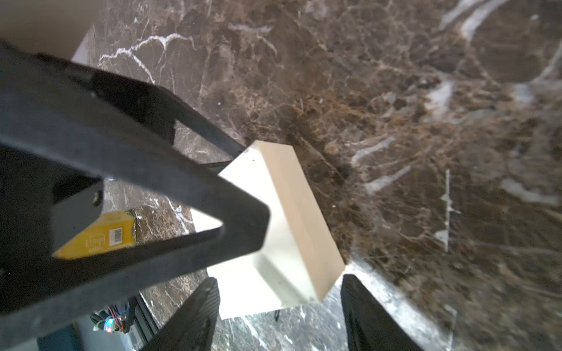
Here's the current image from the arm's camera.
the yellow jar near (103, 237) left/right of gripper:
left
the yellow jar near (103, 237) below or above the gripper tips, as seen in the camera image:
above
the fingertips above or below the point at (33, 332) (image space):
above
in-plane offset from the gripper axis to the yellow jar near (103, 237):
left: 24.0cm / down: 10.1cm
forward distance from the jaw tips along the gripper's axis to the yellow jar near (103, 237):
13.7cm
